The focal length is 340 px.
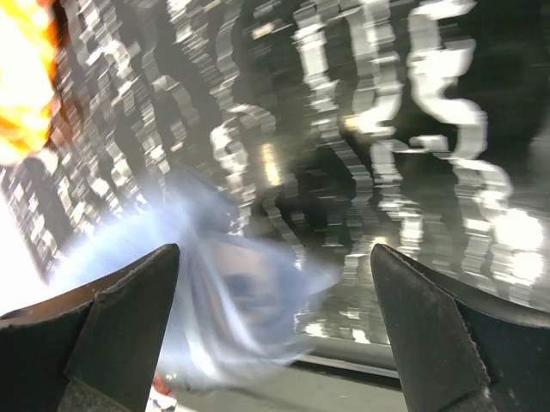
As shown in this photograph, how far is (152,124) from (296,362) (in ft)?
0.905

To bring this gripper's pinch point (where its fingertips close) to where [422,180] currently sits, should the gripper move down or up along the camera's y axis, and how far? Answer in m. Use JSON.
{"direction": "up", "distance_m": 0.038}

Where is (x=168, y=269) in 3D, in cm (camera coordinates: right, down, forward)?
(-4.4, 2.4, 13.5)

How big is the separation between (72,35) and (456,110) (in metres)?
0.371

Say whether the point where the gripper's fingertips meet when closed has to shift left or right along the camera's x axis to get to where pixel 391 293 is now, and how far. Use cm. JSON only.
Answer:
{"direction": "right", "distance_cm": 4.4}

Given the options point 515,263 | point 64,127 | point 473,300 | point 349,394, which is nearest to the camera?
point 473,300

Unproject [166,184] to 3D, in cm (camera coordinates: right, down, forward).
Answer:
(-11.5, -2.5, 34.4)

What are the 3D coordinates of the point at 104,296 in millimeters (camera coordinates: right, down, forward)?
(-46, 23, 89)

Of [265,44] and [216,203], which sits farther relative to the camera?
[216,203]

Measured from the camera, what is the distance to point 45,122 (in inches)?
16.44

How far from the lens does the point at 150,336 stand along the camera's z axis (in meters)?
0.117

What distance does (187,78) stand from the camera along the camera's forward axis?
0.935 ft

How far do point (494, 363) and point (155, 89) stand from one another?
12.62 inches

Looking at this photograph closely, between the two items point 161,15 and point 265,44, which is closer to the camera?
point 265,44

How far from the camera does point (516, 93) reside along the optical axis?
175 millimetres

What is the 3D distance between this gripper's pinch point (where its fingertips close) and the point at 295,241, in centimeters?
13.6

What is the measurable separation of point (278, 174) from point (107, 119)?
21.5 centimetres

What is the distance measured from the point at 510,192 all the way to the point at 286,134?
0.150 m

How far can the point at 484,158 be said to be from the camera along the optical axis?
7.60 inches

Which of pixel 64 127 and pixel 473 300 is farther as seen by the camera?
pixel 64 127

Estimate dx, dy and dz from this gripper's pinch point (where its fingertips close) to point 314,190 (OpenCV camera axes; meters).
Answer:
(0.030, -0.034, 0.109)

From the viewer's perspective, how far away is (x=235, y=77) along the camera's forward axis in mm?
261

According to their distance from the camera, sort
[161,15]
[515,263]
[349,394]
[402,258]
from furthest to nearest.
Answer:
[349,394], [161,15], [515,263], [402,258]

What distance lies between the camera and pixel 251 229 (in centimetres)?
30.5

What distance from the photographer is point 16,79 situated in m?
0.385

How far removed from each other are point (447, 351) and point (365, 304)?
19.1cm

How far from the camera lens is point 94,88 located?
35.4cm
